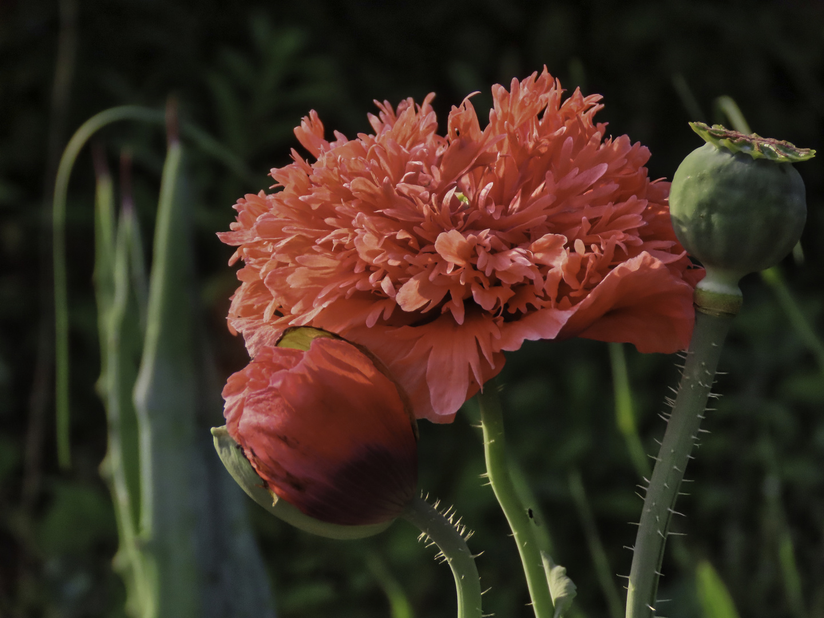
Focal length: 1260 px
### Give me the width of the green seed pod at column 738, row 203, please.
About 2.6 cm

### Please tell me the depth of the green seed pod at column 738, row 203 as seen from the camera.
About 23.4 cm

### The double poppy bloom at column 446, row 262, length end to end?
About 9.8 cm

